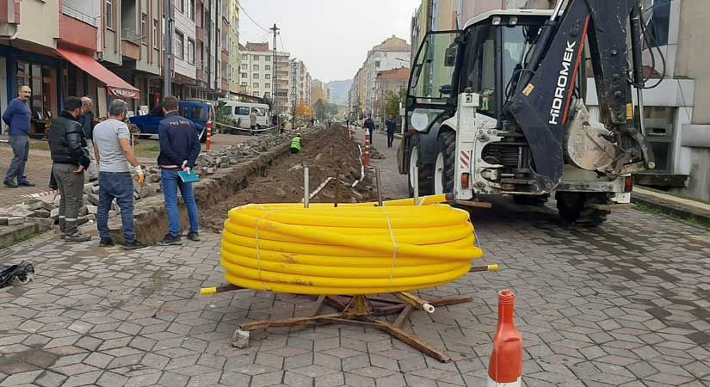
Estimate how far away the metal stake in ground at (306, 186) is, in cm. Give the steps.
Endpoints: (306, 165), (306, 208)
True size ≈ 33.0 cm
Size in the image = 208 − 165 = 43 px
Focal length ≈ 610 px
Distance = focal length × true size ÷ size in the image = 610 × 33.0 ÷ 43 = 468.1 cm
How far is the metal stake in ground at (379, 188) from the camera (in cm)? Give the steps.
Endpoints: (376, 166), (381, 206)
True size ≈ 34.2 cm
Size in the image = √((381 − 376)² + (206 − 166)²) = 40 px
Distance = focal length × true size ÷ size in the image = 610 × 34.2 ÷ 40 = 521.5 cm
